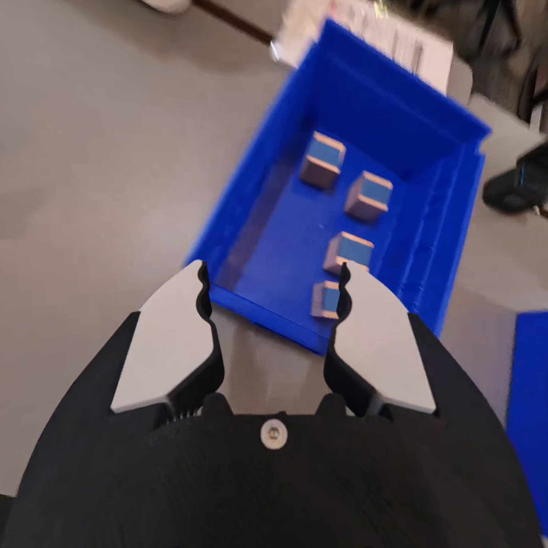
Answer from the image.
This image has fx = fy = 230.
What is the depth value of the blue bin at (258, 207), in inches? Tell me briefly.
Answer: The blue bin at (258, 207) lies at roughly 11.3 in from the camera.
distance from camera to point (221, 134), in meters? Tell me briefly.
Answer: Seen from the camera, point (221, 134) lies at a depth of 0.295 m.
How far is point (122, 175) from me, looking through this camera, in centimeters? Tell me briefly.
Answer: From where the picture was taken, point (122, 175) is about 26.2 cm away.
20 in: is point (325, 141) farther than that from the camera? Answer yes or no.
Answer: No
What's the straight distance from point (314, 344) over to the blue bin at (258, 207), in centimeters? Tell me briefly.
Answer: Going straight from point (314, 344) to the blue bin at (258, 207) covers 17.5 cm.
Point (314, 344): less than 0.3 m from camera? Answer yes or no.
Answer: Yes
